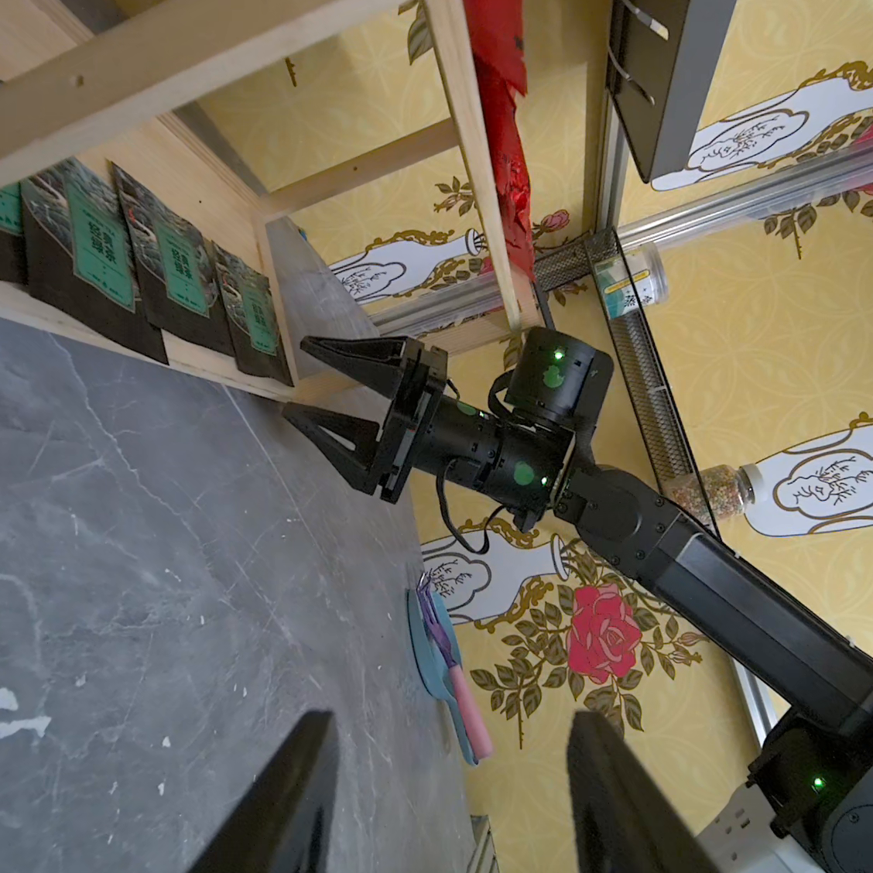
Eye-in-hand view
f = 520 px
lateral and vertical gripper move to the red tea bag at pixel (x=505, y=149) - 0.9 inches right and 3.7 inches up.
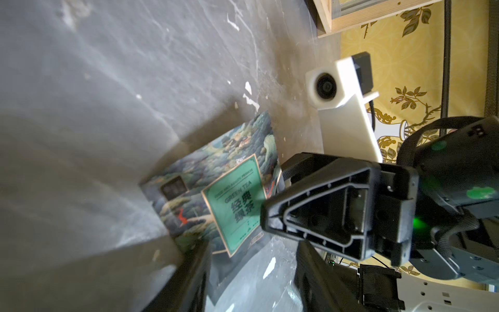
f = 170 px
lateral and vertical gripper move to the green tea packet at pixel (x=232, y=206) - 0.5 inches left and 0.3 inches up.
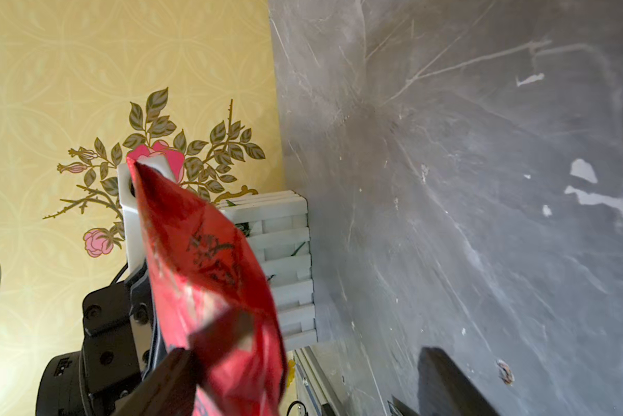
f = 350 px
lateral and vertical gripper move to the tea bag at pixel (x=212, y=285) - 0.9 inches left and 0.9 inches up.
